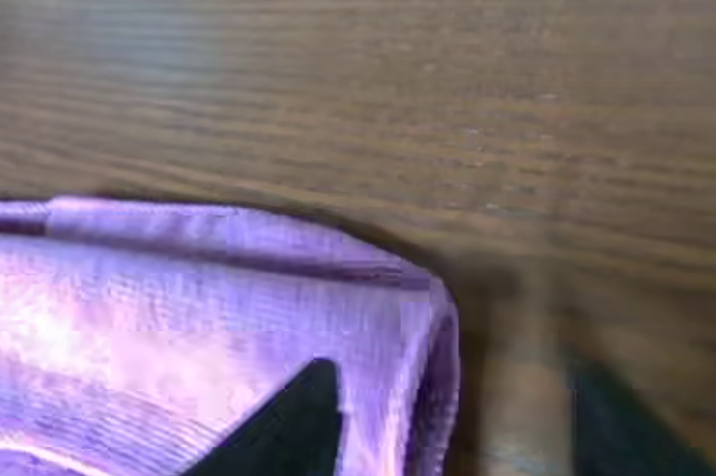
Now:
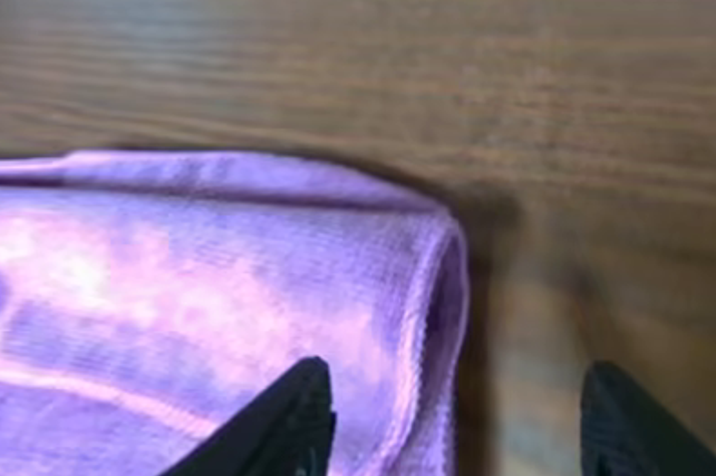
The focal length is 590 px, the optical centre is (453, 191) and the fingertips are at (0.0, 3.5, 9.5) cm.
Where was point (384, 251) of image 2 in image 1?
[371, 333]
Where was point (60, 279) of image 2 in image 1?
[27, 335]
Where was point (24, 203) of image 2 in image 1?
out of view
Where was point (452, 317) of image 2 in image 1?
[441, 405]
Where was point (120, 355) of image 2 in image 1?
[85, 420]
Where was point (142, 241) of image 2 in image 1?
[116, 301]
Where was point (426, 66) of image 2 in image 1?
[427, 126]
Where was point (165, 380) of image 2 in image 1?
[132, 450]
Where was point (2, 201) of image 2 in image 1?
out of view
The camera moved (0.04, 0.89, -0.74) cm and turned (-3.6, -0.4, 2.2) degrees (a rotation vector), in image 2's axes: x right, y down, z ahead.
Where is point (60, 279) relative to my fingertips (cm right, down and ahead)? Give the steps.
In image 1: (27, 335)
Lens distortion: small
Without the rotation = (27, 335) rotated by (3.6, 0.4, -2.2) degrees = (44, 311)
Shift in y = 311 − 279 = 32 px
Pixels from centre = 311 − 191 = 120 px
Depth = (focal length × move down − pixels from centre × move ahead) ÷ shift = (590 × 0.89 − 120 × (-0.74)) ÷ 32 = (525.1 − (-88.8)) ÷ 32 = 613.9 ÷ 32 = 19.2 cm
Right of the camera = (x − centre x) × depth ÷ focal length = (60 − 453) × 19.2 ÷ 590 = -12.8 cm
Down from the camera = (y − centre y) × depth ÷ focal length = (279 − 191) × 19.2 ÷ 590 = 2.9 cm
Offset = (right, down, depth) − fingertips = (-12.8, 2.9, 19.2) − (0.0, 3.5, 9.5) = (-12.8, -0.6, 9.7) cm
Would closing now pinch that exact spot? no
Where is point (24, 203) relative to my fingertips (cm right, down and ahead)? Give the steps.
In image 1: out of view, so can't triangulate
Depth by eye ≈ 19.1 cm
Right of the camera ≈ -14.1 cm
Down from the camera ≈ 0.4 cm
Offset = (right, down, depth) − fingertips = (-14.1, 0.4, 19.1) − (0.0, 3.5, 9.5) = (-14.1, -3.1, 9.6) cm
Would closing now pinch that exact spot? no
